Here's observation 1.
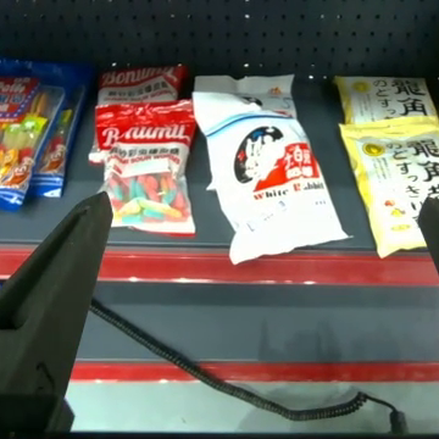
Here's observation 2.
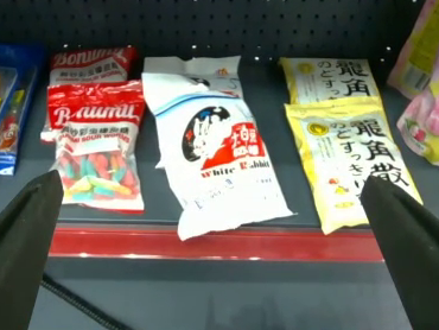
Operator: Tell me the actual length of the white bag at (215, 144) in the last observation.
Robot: Tip to tip, the white bag at (215, 144) in the last observation measures about 17.8 cm.
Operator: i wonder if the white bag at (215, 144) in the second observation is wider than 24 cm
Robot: no
